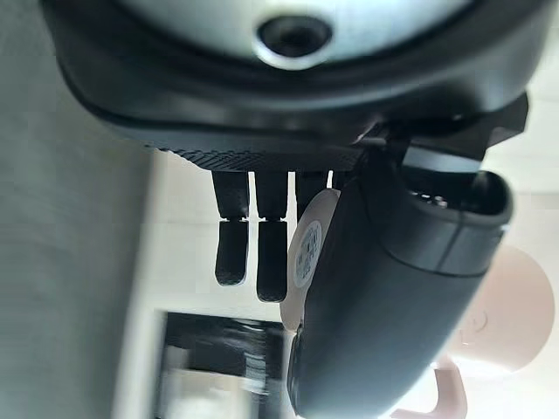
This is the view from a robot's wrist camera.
Is the gap between the camera and the spot at pixel (372, 358) smaller than 4 centimeters?
A. Yes B. No
B.

Determine whether the spot at pixel (467, 369) is located at a distance greater than 32 centimeters from the camera.
A. Yes B. No
B.

the spot at pixel (186, 154) or the spot at pixel (493, 341) nearer to camera
A. the spot at pixel (493, 341) B. the spot at pixel (186, 154)
B.

the spot at pixel (495, 321) vs the spot at pixel (247, 148), which is further away
A. the spot at pixel (247, 148) B. the spot at pixel (495, 321)
B.

What's the z-distance of the spot at pixel (256, 154) from the camera?
A. 8.1 centimeters B. 12.1 centimeters
A.

I'd like to know the distance between the spot at pixel (493, 341) and the spot at pixel (247, 148).
A. 18.7 centimeters B. 53.8 centimeters C. 37.8 centimeters D. 26.6 centimeters
A.

